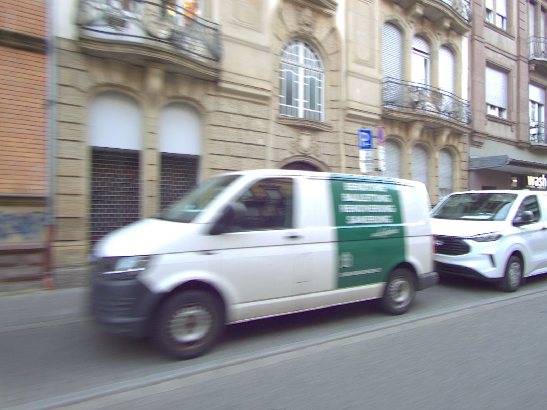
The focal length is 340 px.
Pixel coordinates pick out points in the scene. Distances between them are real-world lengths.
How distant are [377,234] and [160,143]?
16.1ft

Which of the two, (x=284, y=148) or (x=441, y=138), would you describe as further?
(x=441, y=138)

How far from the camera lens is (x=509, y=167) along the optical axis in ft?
43.6

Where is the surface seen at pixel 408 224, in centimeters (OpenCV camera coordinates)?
(196, 28, 485)

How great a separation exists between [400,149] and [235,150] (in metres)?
5.93

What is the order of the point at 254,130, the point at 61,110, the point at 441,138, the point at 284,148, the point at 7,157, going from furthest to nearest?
the point at 441,138 → the point at 284,148 → the point at 254,130 → the point at 61,110 → the point at 7,157

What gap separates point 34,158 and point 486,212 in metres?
8.67

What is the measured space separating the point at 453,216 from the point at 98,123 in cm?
735

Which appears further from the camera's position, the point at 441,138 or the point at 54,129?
the point at 441,138

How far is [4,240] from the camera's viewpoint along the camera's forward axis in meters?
5.67

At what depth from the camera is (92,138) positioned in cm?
655

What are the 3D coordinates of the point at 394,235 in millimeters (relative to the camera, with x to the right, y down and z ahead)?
(1681, 416, 4660)

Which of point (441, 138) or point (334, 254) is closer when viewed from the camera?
point (334, 254)

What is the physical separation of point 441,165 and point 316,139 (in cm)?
571

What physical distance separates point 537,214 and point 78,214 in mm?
9143

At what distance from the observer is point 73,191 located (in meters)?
6.15

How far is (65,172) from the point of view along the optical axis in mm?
6088

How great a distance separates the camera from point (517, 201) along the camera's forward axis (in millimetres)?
6564

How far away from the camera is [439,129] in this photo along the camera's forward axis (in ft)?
36.8

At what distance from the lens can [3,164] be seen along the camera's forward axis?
223 inches

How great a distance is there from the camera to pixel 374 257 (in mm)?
4471

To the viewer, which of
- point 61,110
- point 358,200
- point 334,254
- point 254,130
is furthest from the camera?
point 254,130

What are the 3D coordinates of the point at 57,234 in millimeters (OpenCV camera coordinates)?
(-3808, 504, 6002)
